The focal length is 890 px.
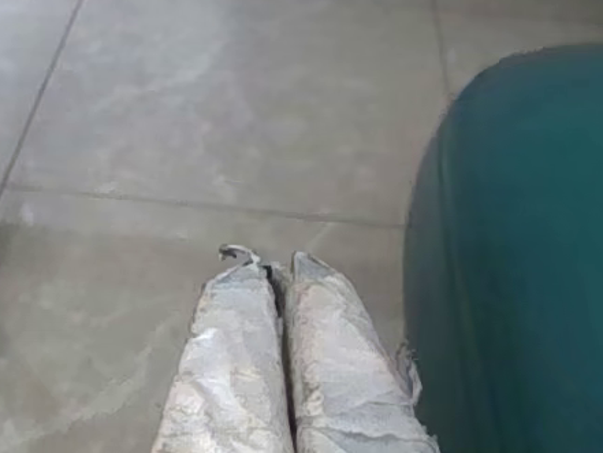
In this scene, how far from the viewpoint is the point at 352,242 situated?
42.63 inches

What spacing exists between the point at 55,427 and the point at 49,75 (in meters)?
0.642

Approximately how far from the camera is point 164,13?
57.68 inches

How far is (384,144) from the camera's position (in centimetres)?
124.5

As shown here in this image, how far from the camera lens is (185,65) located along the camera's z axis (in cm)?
135.6

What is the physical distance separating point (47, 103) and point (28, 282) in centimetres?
36.3

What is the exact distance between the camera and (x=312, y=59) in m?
1.396

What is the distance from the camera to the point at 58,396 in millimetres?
853

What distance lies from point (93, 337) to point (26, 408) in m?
0.113

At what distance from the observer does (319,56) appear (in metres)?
1.405

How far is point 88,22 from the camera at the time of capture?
142.1cm

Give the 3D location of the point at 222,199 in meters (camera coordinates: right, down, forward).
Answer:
(-0.103, -0.032, 1.120)

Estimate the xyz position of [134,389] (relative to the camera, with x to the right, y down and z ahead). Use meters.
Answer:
(-0.170, 0.164, 0.873)

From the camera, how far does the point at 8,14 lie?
1421 mm

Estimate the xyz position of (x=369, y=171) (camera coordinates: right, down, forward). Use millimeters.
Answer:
(84, -68, 1198)
